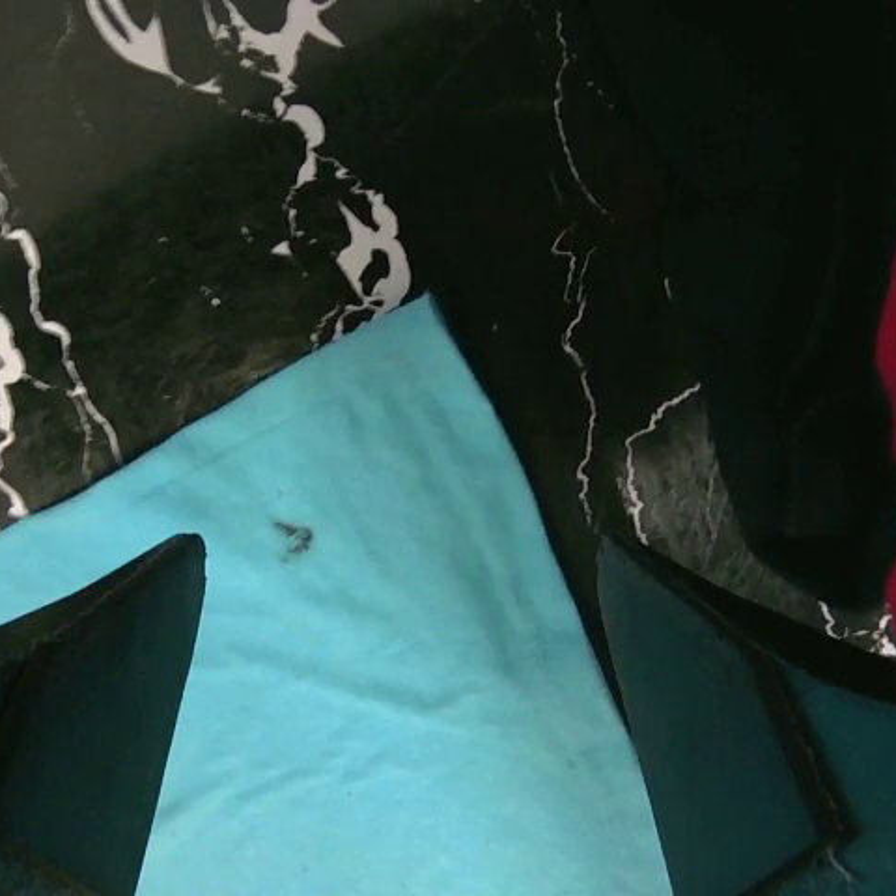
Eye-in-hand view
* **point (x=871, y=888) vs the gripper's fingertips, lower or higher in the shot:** Lower.
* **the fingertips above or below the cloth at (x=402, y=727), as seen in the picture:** Above.
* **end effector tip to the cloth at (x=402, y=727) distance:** 9.8 centimeters.
